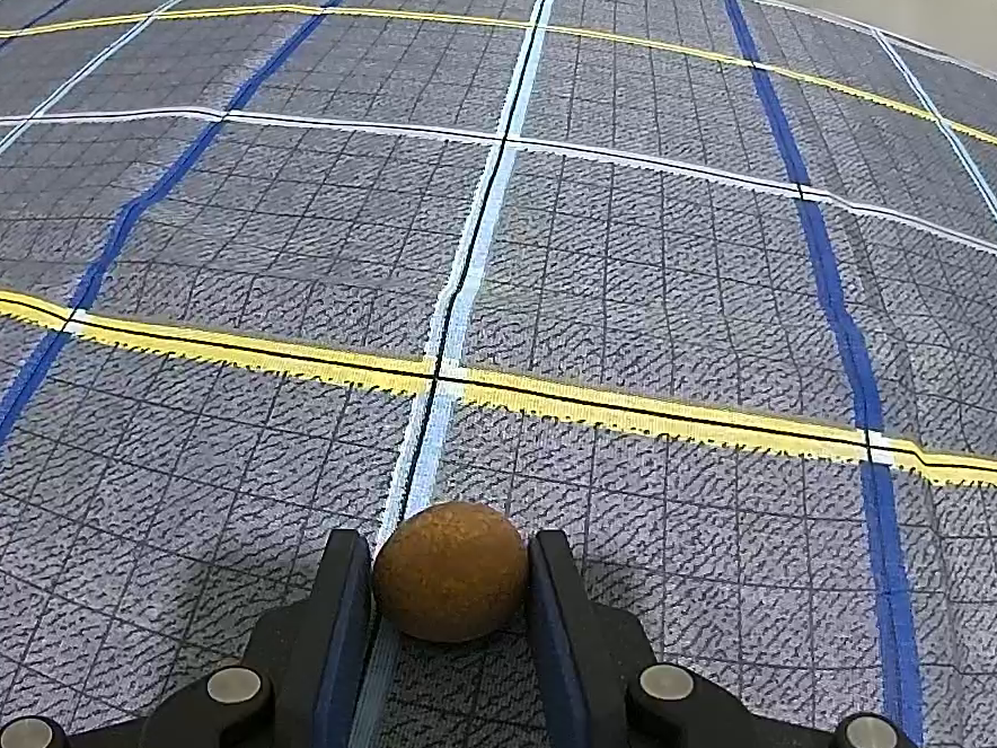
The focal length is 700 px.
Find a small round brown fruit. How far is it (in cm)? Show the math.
Position in the image: (449, 574)
Endpoints: (450, 502), (450, 642)
Span in the image = 642 - 502 = 140 px
Real span ≈ 2.3 cm
Depth = focal length · real span / span in the image = 700 · 2.3 / 140 = 11.5 cm
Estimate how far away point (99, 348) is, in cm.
16.4
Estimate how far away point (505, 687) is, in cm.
11.3
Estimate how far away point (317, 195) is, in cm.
20.3
